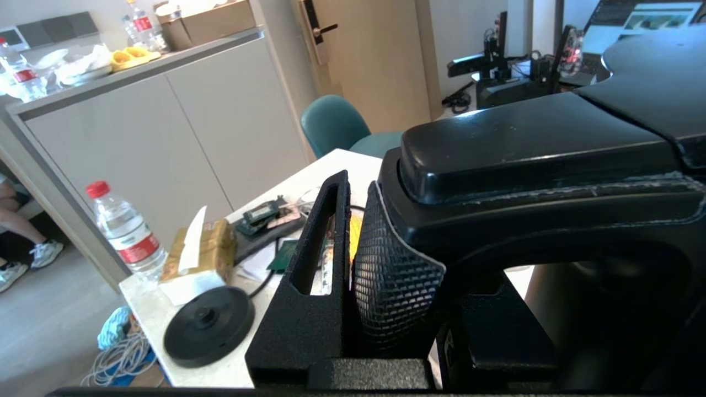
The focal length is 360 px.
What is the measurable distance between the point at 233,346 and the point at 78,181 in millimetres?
1533

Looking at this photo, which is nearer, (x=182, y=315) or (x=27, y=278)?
(x=182, y=315)

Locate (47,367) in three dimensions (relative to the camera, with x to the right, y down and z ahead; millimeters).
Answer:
(-1446, 773, 1668)

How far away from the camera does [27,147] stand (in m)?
1.477

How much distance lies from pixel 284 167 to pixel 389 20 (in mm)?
1350

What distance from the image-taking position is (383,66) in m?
2.686

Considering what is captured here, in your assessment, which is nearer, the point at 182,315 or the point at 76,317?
the point at 182,315

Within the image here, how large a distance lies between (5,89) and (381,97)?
6.940 ft

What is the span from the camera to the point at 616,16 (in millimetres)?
1277

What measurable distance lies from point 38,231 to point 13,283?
1.205ft

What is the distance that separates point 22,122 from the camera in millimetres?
1425

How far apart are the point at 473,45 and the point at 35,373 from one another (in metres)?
3.476

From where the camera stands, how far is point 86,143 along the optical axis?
5.157 ft

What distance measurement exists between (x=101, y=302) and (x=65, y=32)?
1.390 m

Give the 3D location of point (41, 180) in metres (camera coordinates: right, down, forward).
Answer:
(-1.362, -0.099, 1.539)

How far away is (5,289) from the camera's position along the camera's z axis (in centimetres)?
236.0

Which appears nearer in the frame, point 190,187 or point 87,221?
point 87,221

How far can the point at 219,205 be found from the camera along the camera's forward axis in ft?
6.904

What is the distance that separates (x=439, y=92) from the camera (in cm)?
313.6

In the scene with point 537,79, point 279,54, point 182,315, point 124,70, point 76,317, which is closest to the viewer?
point 182,315

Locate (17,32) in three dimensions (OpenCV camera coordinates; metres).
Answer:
(-1.503, -0.764, 1.586)

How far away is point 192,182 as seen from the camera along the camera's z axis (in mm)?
1965

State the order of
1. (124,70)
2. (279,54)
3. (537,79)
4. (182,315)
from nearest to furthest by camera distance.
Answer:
(182,315) → (537,79) → (124,70) → (279,54)
